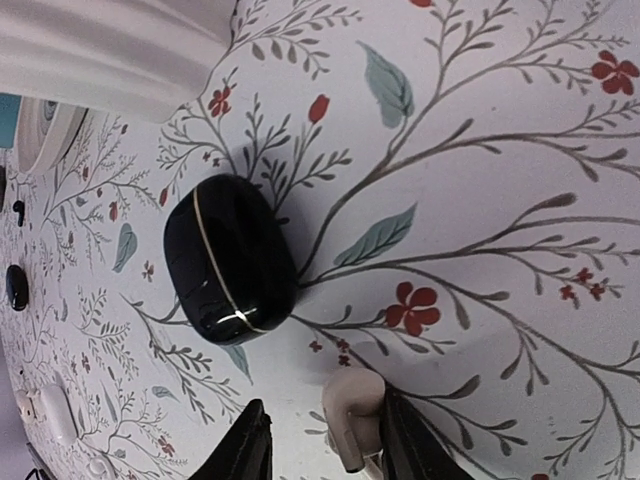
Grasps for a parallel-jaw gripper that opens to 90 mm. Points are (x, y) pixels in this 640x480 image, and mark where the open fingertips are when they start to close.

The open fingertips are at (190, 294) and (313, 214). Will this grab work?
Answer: Yes

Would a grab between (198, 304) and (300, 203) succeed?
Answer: Yes

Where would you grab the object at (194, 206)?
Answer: [[224, 357], [270, 149]]

